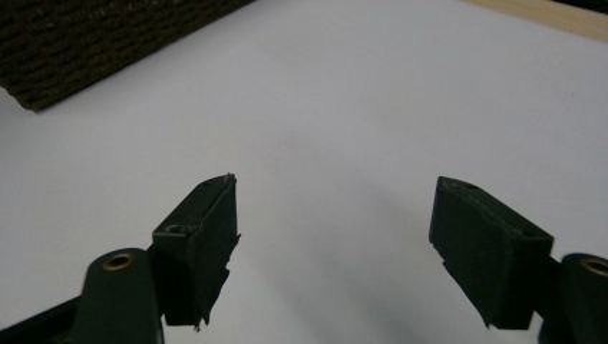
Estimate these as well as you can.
I need to know which is nearer the camera, the spot at pixel 528,172 or the spot at pixel 55,149.

spot at pixel 528,172

depth from camera for the spot at pixel 455,300
I need it in cm. Roughly is fine.

17

Please compute the straight-line distance between the spot at pixel 69,250 and the spot at pixel 164,144. I need it in cm. Roughly is fine.

10

